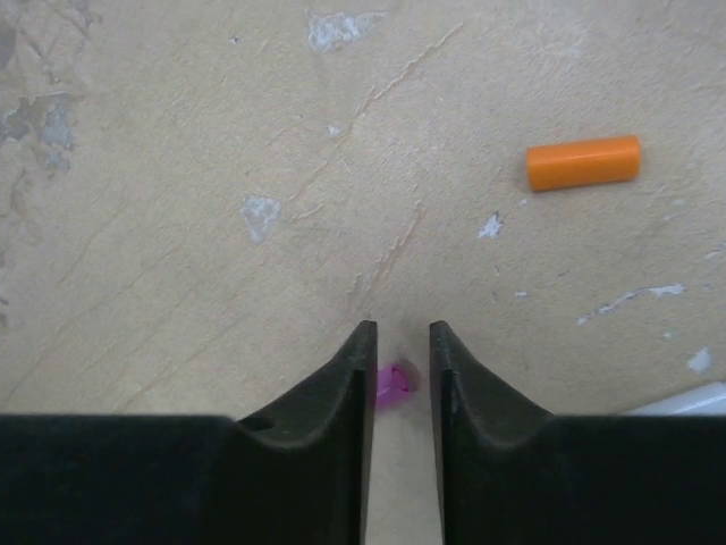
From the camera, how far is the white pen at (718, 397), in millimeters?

131 mm.

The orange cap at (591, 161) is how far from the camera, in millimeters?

137 mm.

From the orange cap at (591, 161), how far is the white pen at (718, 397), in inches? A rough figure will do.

3 in.

